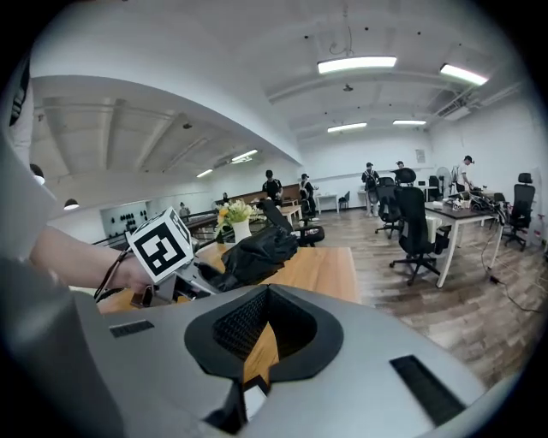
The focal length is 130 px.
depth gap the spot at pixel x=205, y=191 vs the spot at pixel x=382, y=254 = 463 centimetres
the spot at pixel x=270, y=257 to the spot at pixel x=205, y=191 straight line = 719 centimetres
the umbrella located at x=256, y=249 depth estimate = 21 centimetres
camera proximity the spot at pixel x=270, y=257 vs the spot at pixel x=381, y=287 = The spot at pixel x=270, y=257
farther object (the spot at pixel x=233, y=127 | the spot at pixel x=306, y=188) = The spot at pixel x=306, y=188
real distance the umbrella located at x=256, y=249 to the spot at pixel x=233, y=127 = 199 centimetres
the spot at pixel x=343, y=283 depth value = 40 centimetres
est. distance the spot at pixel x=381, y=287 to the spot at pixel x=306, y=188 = 344 centimetres
